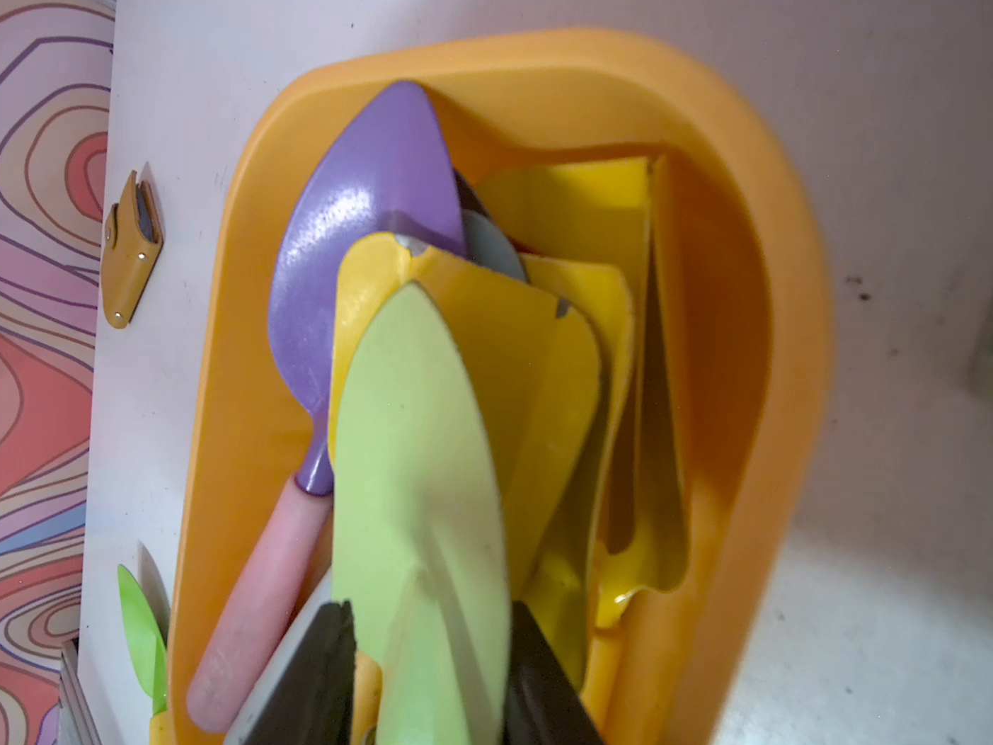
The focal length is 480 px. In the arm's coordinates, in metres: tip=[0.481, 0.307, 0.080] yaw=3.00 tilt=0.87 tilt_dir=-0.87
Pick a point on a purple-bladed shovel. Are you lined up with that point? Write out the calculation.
Purple-bladed shovel: pixel (381, 183)
Spot straight below the gripper: (580, 552)
Offset right in the picture ≈ -0.020 m
Offset up in the picture ≈ 0.093 m
Picture right, in the arm's axes = (cos(yaw), sin(yaw)) = (cos(3.00), sin(3.00)) = (-0.990, 0.141)
Picture up, in the arm's axes = (-sin(yaw), cos(yaw)) = (-0.141, -0.990)
Move = offset right × picture right + offset up × picture up = -0.020 × (-0.990, 0.141) + 0.093 × (-0.141, -0.990) = (0.007, -0.095) m
New position = tip + move = (0.481, 0.307) + (0.007, -0.095) = (0.488, 0.212) m
Distance to move = √(0.007² + (-0.095)²) = 0.095 m
Lined up (within 0.02 m)? 0.095 ≥ 0.02, so no
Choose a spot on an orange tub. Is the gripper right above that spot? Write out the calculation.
Orange tub: pixel (542, 98)
Spot straight below the gripper: (580, 552)
Offset right in the picture ≈ 0.024 m (measured parallel to the ground, though from here the point appears left of the landing spot)
Offset up in the picture ≈ 0.096 m
Picture right, in the arm's axes = (cos(yaw), sin(yaw)) = (cos(3.00), sin(3.00)) = (-0.990, 0.141)
Picture up, in the arm's axes = (-sin(yaw), cos(yaw)) = (-0.141, -0.990)
Move = offset right × picture right + offset up × picture up = 0.024 × (-0.990, 0.141) + 0.096 × (-0.141, -0.990) = (-0.037, -0.092) m
New position = tip + move = (0.481, 0.307) + (-0.037, -0.092) = (0.444, 0.215) m
Distance to move = √((-0.037)² + (-0.092)²) = 0.099 m
Lined up (within 0.02 m)? 0.099 ≥ 0.02, so no
